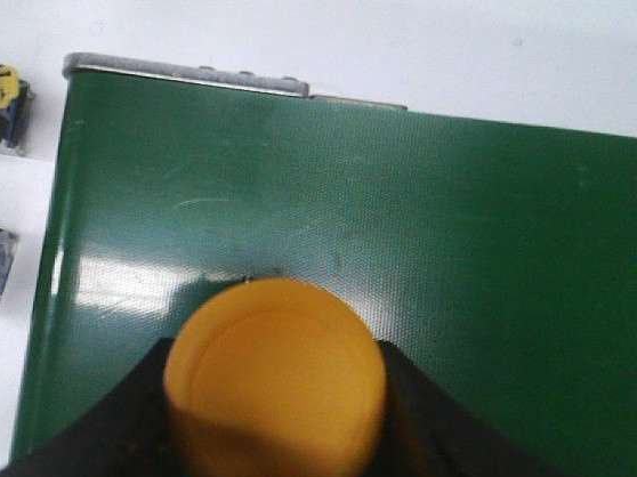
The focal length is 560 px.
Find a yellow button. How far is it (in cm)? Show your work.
Position in the image: (275, 373)
Edges: (168, 398), (384, 398)
Size in the image = 384 - 168 = 216 px
Physical size ≈ 3.9 cm
Depth = focal length × physical size / size in the image = 560 × 3.9 / 216 = 10.1 cm
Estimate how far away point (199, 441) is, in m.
0.098
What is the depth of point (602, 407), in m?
0.177
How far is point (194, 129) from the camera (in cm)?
18.1
